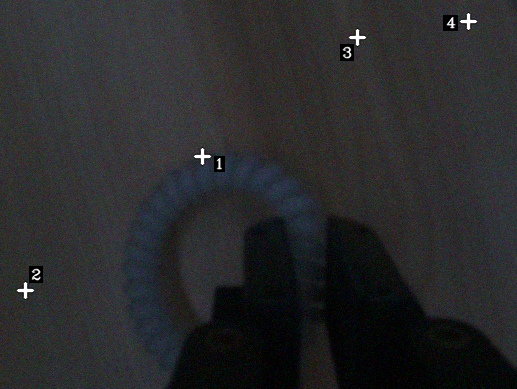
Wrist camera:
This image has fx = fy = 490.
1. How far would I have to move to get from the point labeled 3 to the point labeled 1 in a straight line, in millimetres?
Approximately 50 mm.
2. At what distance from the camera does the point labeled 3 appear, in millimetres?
About 128 mm from the camera.
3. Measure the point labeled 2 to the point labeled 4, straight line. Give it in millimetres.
I'd say 135 mm.
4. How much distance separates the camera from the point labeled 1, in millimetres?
125 mm or so.
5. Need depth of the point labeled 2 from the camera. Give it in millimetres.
Maybe 131 mm.
